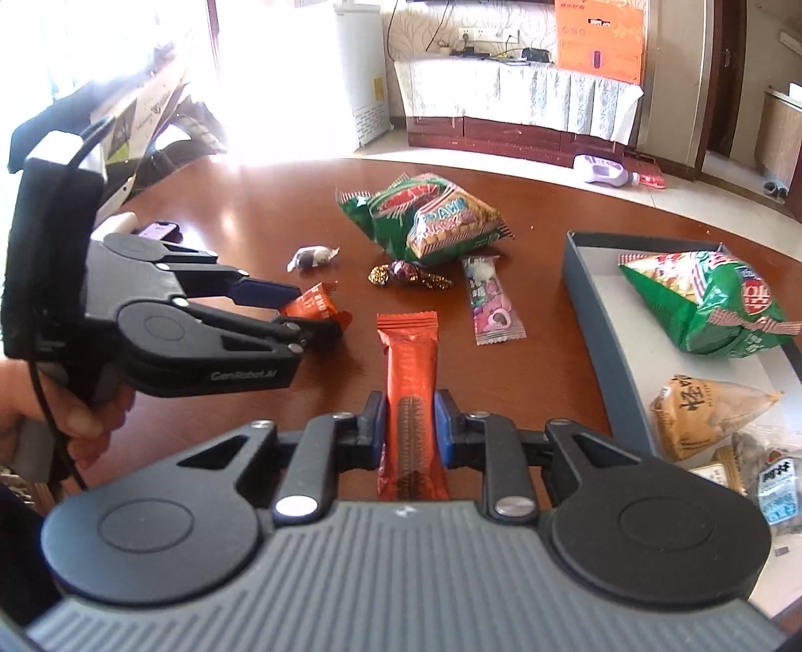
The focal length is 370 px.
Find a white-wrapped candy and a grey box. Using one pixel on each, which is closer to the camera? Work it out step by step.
White-wrapped candy: at (314, 257), depth: about 32.4 cm
Grey box: at (592, 311), depth: about 22.0 cm
Compare the depths: 22.0 < 32.4
Closer to the camera: grey box
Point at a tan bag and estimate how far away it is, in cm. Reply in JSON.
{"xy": [702, 417], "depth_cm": 13.4}
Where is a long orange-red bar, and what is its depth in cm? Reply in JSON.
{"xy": [409, 361], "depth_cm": 14.5}
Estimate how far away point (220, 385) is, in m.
0.137
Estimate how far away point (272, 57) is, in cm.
159.0
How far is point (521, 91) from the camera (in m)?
1.495
